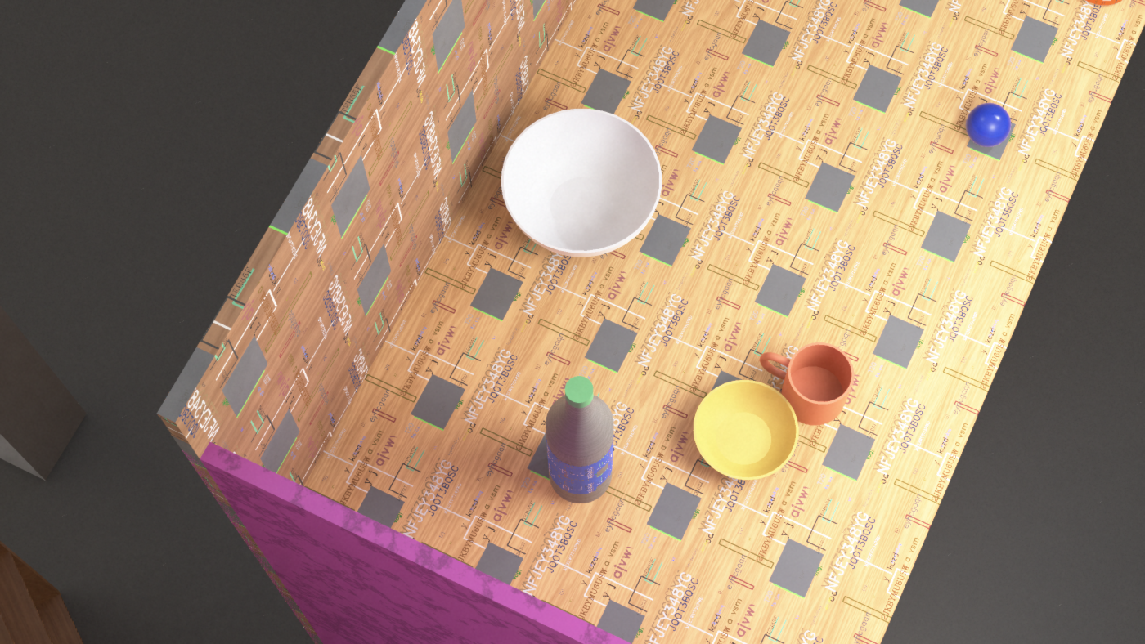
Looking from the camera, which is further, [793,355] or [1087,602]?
[1087,602]

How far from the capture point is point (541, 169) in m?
2.308

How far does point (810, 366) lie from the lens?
2222 mm

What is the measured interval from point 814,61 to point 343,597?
923 mm

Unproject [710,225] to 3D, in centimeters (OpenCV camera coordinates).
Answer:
(17.5, -12.3, 229.8)

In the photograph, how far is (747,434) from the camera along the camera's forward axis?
219.0cm

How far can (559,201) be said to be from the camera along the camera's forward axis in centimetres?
230.8

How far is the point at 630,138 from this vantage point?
2.280 m

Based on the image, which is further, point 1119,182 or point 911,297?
point 1119,182

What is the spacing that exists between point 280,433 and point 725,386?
0.540 m

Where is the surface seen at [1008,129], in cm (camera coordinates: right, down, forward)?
(55.4, -24.5, 230.0)

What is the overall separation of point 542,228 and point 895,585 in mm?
617

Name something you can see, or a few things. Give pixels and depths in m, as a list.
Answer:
- mug [814,381]: 2.215 m

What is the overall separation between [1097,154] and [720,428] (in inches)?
56.43

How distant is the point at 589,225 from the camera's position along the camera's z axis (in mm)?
2295

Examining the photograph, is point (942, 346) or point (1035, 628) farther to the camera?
point (1035, 628)

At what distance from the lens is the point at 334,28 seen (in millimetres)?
3424

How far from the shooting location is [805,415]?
7.125 feet
